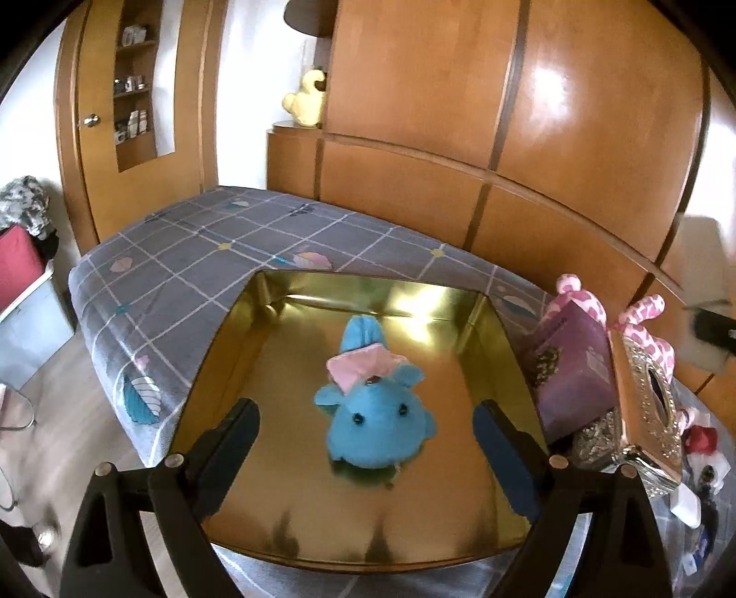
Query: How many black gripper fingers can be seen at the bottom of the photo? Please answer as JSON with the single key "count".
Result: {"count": 2}
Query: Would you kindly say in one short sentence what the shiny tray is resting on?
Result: The tray is resting on a grey patterned cloth with pale lines and leaf shapes.
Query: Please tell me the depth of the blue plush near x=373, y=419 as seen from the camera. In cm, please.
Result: 18.5 cm
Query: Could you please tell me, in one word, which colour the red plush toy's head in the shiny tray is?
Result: Blue
